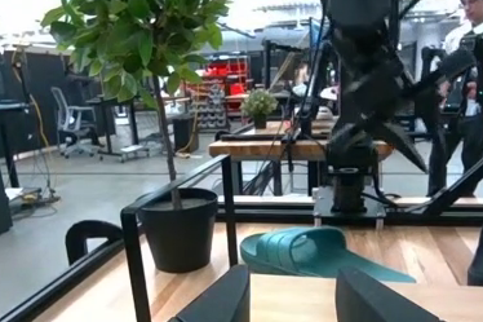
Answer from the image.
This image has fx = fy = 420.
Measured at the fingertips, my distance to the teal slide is 442 millimeters.
